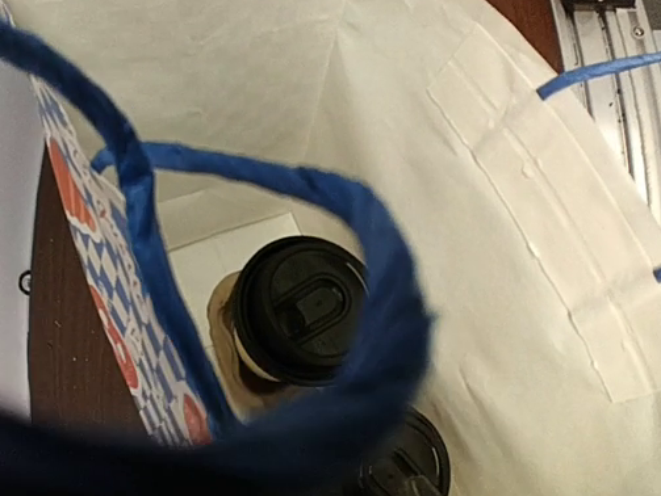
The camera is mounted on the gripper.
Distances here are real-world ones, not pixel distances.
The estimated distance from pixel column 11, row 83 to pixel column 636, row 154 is 81.9 centimeters.
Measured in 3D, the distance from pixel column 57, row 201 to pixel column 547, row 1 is 65.1 centimeters.
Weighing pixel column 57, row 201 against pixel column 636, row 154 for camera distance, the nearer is pixel column 636, row 154.
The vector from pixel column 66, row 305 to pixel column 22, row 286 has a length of 14.9 centimeters.
